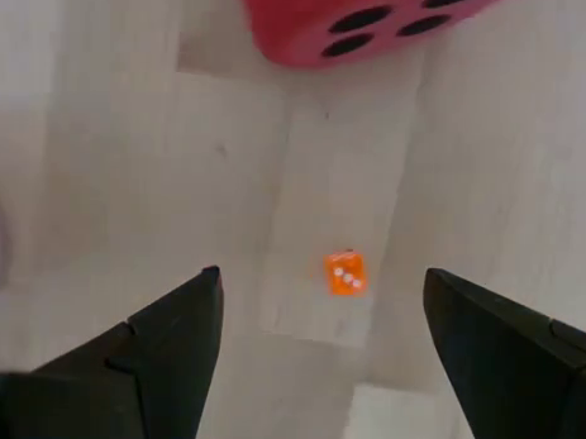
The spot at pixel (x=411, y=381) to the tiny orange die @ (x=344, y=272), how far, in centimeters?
About 5.6 cm.

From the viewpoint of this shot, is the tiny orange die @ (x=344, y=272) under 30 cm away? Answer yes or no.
yes

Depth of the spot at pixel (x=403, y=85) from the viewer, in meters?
The spot at pixel (x=403, y=85) sits about 0.157 m away.

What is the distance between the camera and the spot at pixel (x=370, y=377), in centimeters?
17.4 cm.

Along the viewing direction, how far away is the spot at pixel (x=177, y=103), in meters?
Approximately 0.156 m.

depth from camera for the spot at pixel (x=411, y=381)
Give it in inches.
Looks like 6.9 in.

